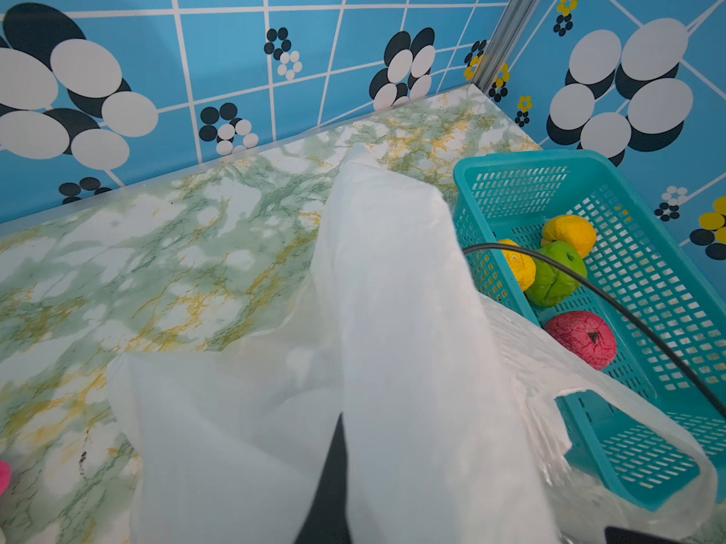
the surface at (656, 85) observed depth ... 481 mm
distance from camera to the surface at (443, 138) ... 546 mm
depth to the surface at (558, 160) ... 420 mm
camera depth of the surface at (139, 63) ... 308 mm
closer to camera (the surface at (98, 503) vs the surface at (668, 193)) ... The surface at (98, 503)
